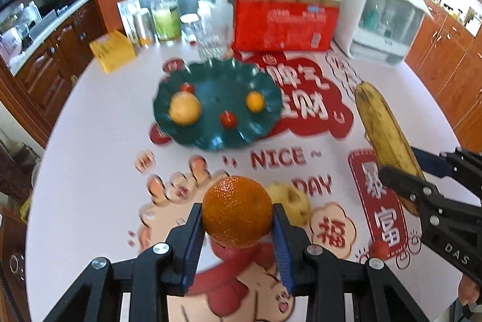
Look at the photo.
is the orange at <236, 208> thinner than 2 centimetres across no
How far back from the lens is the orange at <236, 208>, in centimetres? around 10.0 centimetres
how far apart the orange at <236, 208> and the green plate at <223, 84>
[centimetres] around 36.0 centimetres
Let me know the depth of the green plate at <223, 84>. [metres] around 0.414 metres
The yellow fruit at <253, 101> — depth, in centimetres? around 36.1 centimetres
